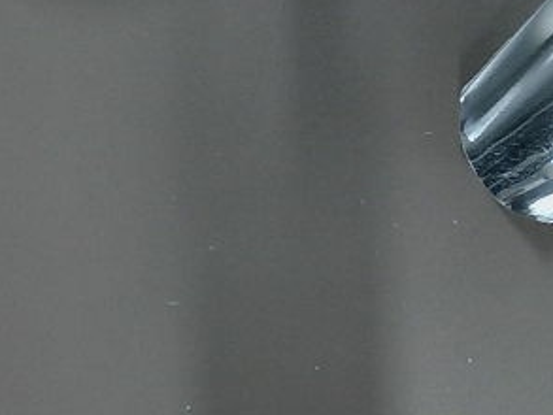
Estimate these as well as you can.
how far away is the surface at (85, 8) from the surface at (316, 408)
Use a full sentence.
The segment joining the surface at (316, 408) and the surface at (85, 8) has a length of 22.3 centimeters.
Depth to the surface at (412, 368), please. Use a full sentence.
From the viewpoint of this photo, the surface at (412, 368) is 39.3 centimeters away.
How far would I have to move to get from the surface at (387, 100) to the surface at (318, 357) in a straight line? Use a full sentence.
Measured point to point, the surface at (387, 100) and the surface at (318, 357) are 12.3 centimeters apart.
